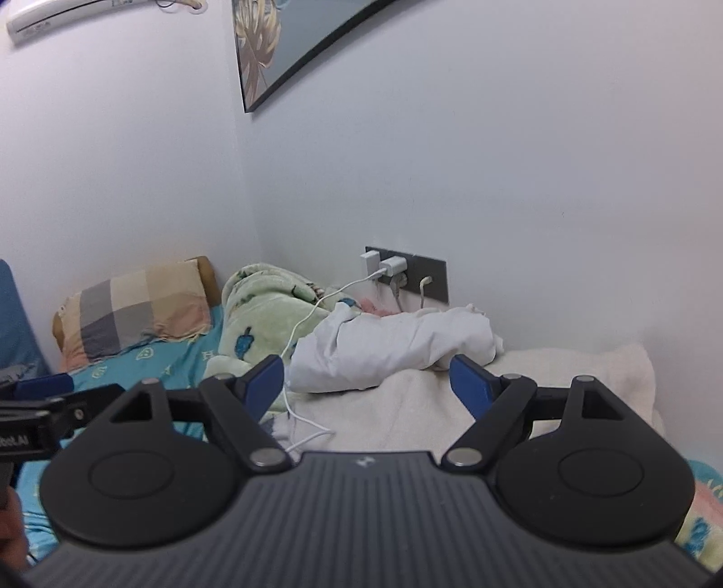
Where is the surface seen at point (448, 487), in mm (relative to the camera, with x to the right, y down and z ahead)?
(14, 35, 48)

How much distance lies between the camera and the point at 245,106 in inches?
45.63

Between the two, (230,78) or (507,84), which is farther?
(230,78)

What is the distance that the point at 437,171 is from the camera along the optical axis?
21.54 inches

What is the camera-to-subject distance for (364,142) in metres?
0.682

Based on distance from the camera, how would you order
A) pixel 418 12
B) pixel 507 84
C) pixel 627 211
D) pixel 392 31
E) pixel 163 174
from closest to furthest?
pixel 627 211
pixel 507 84
pixel 418 12
pixel 392 31
pixel 163 174

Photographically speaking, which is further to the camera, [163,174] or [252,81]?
[163,174]

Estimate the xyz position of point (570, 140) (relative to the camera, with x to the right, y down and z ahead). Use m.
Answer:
(0.253, -0.173, 0.335)

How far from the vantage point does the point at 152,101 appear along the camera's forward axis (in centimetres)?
118.1

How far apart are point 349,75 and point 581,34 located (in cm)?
50.8

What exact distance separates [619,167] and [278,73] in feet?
3.053

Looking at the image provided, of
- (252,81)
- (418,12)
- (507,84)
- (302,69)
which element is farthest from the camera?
(252,81)

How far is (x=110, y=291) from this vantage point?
3.569 feet

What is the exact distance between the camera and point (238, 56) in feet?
3.567

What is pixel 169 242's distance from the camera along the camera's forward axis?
1365 millimetres

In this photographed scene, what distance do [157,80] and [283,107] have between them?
0.874m

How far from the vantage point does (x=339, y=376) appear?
1.159ft

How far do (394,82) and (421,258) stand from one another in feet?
1.125

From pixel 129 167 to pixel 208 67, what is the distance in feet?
2.063

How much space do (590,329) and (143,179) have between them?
1.670 m

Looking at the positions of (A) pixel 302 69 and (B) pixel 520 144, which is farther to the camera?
(A) pixel 302 69

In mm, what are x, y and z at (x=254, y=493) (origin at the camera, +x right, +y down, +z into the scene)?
(-19, 35, 45)

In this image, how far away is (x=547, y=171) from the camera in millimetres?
380
